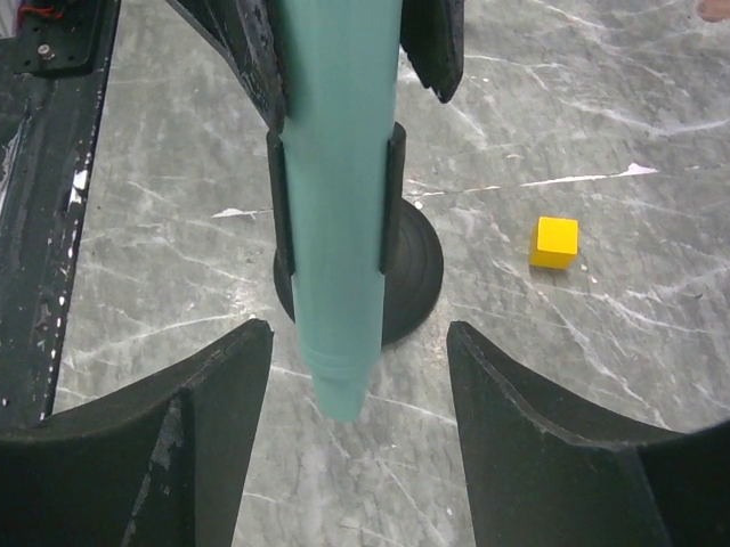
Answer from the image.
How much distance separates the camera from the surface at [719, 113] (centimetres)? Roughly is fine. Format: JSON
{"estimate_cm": 37}

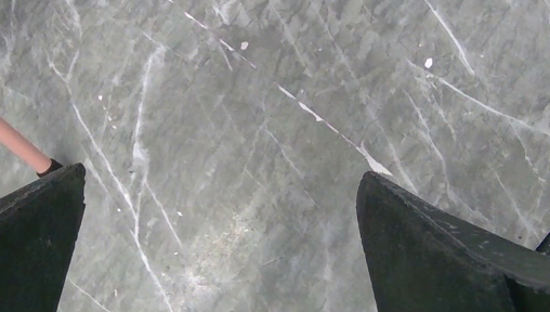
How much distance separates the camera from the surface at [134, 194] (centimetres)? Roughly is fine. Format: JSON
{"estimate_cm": 37}

